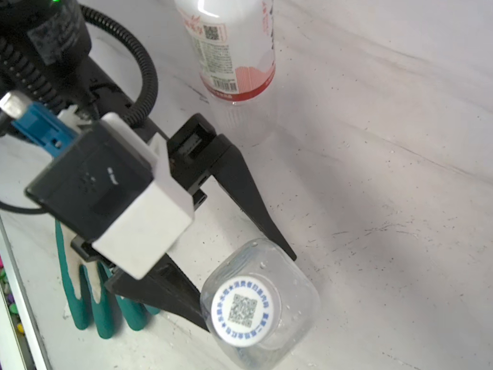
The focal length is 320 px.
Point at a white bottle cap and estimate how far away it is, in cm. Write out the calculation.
Location: (243, 315)
Edge pixels: (212, 321), (273, 301)
Size in the image = sqrt((273 - 212)^2 + (321 - 301)^2) = 64 px
Physical size ≈ 2.9 cm
Distance = focal length * physical size / size in the image = 320 * 2.9 / 64 = 14.5 cm
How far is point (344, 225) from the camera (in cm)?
36.7
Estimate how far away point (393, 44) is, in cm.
44.1
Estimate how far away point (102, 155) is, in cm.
10.3
